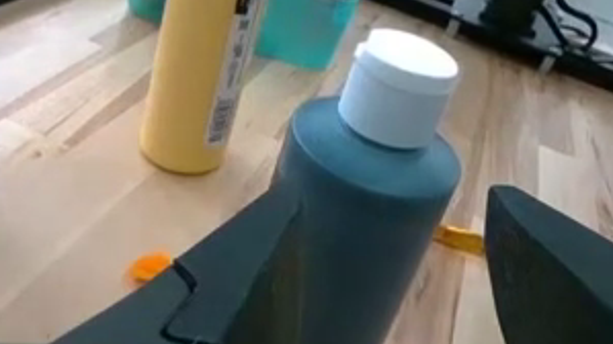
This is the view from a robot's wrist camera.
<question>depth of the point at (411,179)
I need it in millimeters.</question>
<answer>170</answer>
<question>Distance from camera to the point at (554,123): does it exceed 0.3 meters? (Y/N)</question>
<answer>Y.</answer>
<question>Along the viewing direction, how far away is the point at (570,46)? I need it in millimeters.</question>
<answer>787</answer>
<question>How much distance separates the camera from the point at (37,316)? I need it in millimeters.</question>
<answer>300</answer>
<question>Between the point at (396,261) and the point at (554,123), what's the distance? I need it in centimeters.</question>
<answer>50.8</answer>
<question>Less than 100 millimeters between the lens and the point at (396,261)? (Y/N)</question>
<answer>N.</answer>
